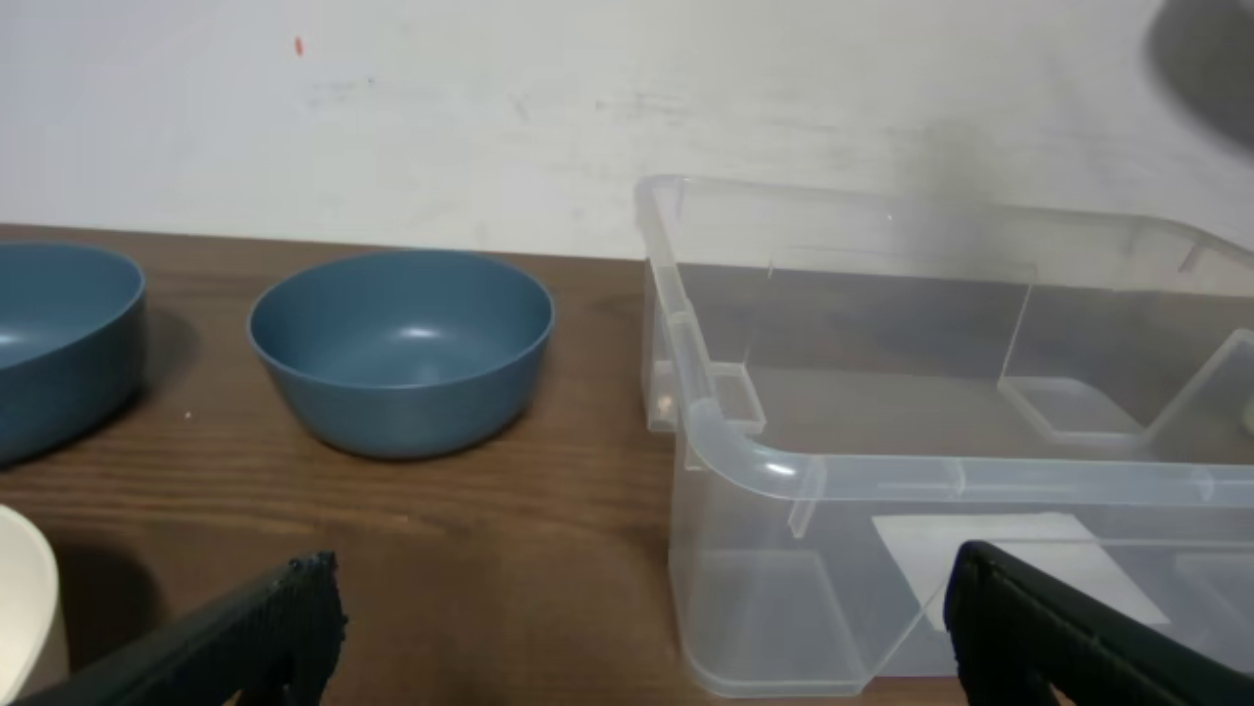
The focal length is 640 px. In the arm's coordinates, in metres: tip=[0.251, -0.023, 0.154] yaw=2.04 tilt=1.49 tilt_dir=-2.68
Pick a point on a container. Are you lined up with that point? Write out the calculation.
Container: pixel (941, 489)
Where the gripper would land if lowered straight down: below the picture
Error right in the picture ≈ 0.091 m
Error up in the picture ≈ 0.067 m
Picture right, in the arm's axes = (cos(yaw), sin(yaw)) = (cos(2.04), sin(2.04)) = (-0.452, 0.892)
Picture up, in the arm's axes = (-sin(yaw), cos(yaw)) = (-0.892, -0.452)
Move = error right * picture right + error up * picture up = 0.091 * (-0.452, 0.892) + 0.067 * (-0.892, -0.452) = (-0.101, 0.051) m
Target = tip + move = (0.251, -0.023) + (-0.101, 0.051) = (0.150, 0.028) m
Length of the move = sqrt((-0.101)^2 + 0.051^2) = 0.113 m
Lined up (within 0.02 m)? 0.113 >= 0.02, so no
